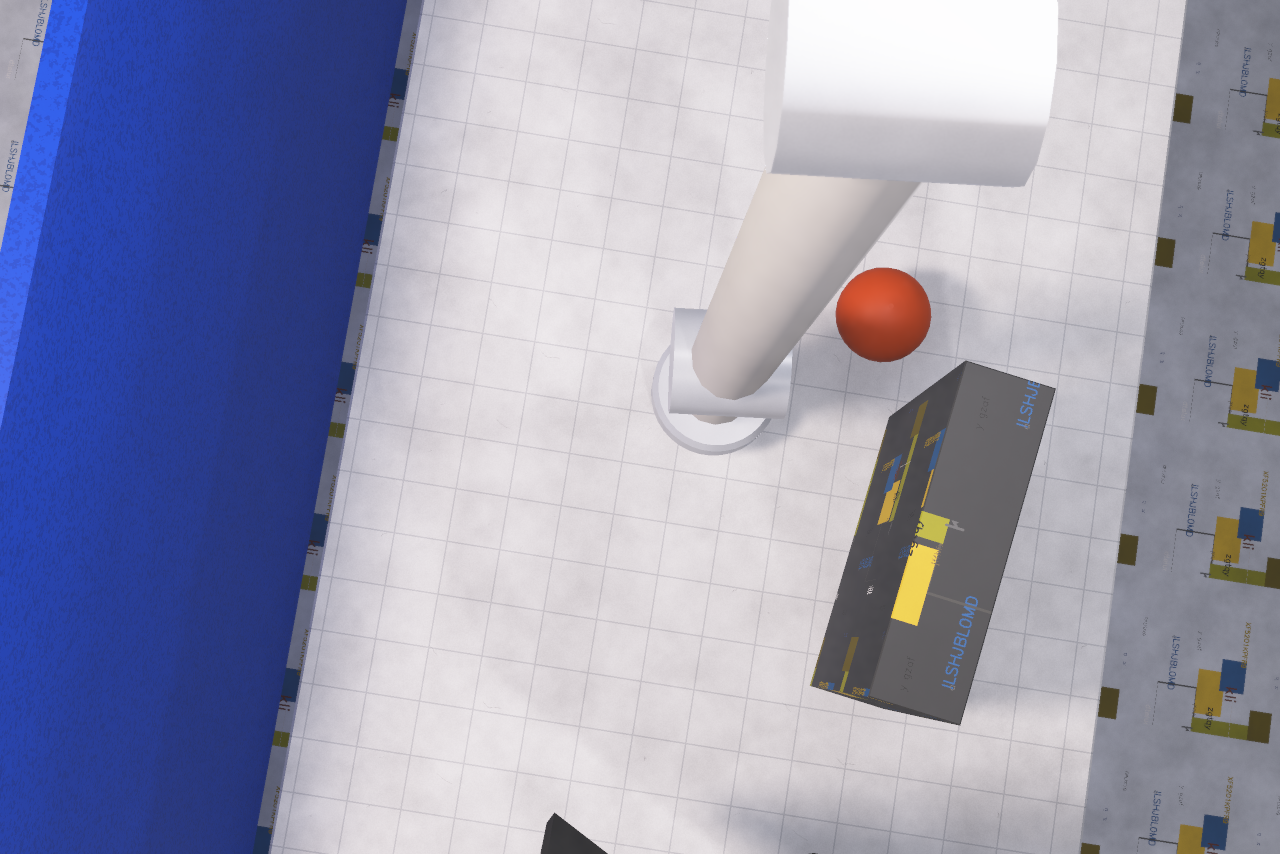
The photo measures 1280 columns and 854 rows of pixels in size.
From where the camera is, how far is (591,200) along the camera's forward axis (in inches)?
51.40

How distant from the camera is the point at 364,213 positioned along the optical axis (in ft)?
7.038

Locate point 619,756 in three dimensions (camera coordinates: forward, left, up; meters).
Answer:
(1.259, 0.014, -0.230)

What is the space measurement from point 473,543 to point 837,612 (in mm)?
260

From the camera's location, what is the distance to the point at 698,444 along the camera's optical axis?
125.3 centimetres

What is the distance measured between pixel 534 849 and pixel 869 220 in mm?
748

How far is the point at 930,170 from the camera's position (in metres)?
0.512

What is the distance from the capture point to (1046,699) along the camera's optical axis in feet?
4.176

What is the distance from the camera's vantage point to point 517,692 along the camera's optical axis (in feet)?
4.141

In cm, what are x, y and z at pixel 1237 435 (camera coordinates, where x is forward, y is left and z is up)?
(217.6, -72.1, -1.0)

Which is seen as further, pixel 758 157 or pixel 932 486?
pixel 758 157

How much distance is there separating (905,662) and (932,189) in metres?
0.435

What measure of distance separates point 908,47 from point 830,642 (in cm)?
78.6

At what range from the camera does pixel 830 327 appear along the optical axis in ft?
4.265

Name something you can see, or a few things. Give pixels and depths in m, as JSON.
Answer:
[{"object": "box", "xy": [934, 544], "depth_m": 1.020}]

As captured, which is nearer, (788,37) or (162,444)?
(788,37)

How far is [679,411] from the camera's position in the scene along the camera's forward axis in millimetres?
1139

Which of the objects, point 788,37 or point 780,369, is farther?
point 780,369
